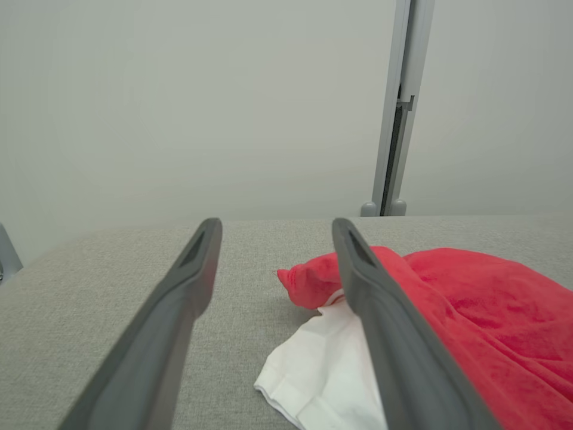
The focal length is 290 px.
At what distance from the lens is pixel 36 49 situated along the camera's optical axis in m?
0.610

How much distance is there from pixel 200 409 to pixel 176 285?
158 mm

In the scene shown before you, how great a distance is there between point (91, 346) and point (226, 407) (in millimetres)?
131

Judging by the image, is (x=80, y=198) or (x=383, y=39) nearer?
(x=383, y=39)

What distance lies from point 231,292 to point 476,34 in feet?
2.443

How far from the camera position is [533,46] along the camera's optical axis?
63.0 centimetres

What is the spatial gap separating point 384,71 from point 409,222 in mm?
396

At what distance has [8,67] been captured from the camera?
2.044ft

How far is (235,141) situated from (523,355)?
657 mm

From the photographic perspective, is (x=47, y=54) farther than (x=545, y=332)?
Yes

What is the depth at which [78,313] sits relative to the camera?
26.4 centimetres

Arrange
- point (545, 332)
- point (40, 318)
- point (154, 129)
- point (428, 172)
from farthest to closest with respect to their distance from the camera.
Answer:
point (428, 172) > point (154, 129) > point (40, 318) > point (545, 332)

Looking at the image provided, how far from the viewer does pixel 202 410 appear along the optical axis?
0.593 feet

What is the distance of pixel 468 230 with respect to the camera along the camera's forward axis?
401 mm

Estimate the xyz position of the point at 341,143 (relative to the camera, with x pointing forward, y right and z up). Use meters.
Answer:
(0.720, 0.136, 0.179)

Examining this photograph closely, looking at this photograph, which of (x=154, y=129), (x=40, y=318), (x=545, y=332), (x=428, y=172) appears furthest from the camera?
(x=428, y=172)

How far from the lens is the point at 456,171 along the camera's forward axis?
2.530ft

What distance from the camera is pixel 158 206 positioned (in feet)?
2.588

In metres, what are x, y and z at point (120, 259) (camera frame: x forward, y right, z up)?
(0.352, -0.207, -0.055)

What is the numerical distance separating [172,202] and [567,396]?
803 millimetres

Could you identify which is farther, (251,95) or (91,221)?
(91,221)

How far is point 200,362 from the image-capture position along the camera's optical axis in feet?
0.695

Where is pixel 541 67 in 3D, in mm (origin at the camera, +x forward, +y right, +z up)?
(651, 589, 342)
